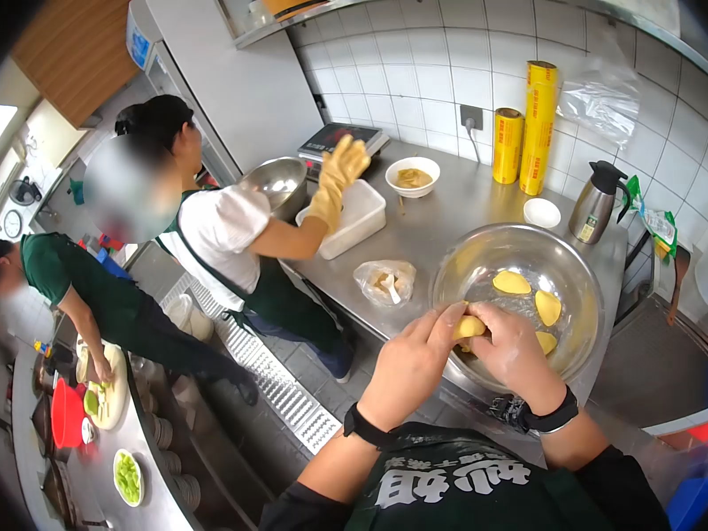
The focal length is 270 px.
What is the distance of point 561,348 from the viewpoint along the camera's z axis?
475 millimetres

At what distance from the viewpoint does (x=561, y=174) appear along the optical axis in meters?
0.68

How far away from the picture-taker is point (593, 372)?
0.42m

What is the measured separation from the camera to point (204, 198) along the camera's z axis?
48.1 cm

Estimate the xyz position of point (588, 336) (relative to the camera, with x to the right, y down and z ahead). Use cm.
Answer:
(49.9, 14.9, 40.5)

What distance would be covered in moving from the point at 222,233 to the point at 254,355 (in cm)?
136.3

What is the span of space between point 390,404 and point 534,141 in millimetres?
797

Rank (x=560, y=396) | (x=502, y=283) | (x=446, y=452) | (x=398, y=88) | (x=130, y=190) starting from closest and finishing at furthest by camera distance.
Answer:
(x=560, y=396) < (x=446, y=452) < (x=130, y=190) < (x=502, y=283) < (x=398, y=88)

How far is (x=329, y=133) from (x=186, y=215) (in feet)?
2.76

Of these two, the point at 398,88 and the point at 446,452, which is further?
the point at 398,88

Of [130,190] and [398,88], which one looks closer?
[130,190]

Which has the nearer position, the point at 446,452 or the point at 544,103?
the point at 446,452

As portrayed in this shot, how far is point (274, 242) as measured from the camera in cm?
58.2

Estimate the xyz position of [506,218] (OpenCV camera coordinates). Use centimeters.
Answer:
(57.4, -18.0, 90.8)

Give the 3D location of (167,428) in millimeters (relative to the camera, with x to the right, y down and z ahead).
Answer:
(-945, 805, 937)

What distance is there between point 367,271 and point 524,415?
19.66 inches

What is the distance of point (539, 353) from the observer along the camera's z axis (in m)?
0.22

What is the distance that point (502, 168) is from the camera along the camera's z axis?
80.3 cm

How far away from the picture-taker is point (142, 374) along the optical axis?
1.23 meters

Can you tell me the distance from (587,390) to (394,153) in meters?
1.11

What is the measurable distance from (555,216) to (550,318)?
12.15 inches

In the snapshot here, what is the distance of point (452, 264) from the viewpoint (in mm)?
589

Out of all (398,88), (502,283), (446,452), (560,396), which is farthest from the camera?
(398,88)
